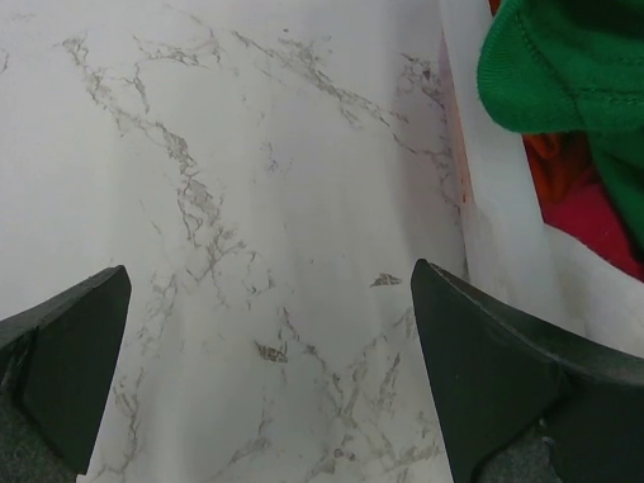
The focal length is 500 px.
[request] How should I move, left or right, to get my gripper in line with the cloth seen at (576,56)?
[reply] The lateral correction needed for the cloth seen at (576,56) is to the right.
